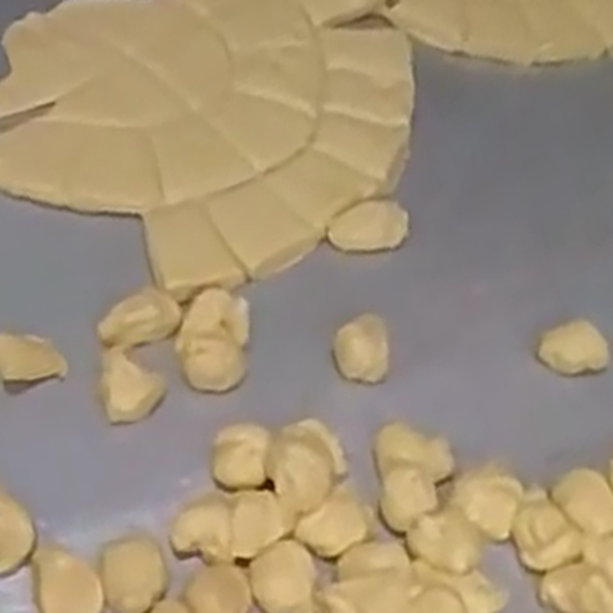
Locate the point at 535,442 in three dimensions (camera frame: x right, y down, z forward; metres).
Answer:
(0.111, 0.066, 0.603)

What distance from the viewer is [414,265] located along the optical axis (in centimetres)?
63.6

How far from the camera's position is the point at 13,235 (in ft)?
2.020

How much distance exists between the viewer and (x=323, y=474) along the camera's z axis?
53.3 centimetres

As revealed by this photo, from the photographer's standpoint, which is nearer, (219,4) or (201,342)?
(201,342)

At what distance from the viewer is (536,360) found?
613 millimetres

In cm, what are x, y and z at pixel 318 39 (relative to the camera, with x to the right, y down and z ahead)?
(0.7, -16.5, 73.9)

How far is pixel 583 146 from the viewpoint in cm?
72.2

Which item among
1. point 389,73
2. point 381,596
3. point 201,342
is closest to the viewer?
point 381,596

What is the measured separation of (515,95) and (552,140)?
0.051 meters

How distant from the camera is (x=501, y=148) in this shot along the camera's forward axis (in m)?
0.713

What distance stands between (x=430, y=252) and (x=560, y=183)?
0.339 ft

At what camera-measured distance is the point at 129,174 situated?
0.653m

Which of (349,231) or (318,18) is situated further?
(318,18)

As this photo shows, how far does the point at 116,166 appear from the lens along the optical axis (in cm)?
65.4

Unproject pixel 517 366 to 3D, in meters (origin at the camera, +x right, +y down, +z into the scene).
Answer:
(0.104, 0.030, 0.612)

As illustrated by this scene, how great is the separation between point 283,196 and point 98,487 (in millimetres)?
198

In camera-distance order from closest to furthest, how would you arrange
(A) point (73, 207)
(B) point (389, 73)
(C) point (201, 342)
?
(C) point (201, 342), (A) point (73, 207), (B) point (389, 73)

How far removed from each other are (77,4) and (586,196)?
0.325m

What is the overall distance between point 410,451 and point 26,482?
17.7cm

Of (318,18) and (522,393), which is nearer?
(522,393)

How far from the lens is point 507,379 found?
0.609 metres

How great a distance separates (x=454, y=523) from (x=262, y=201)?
20.8cm
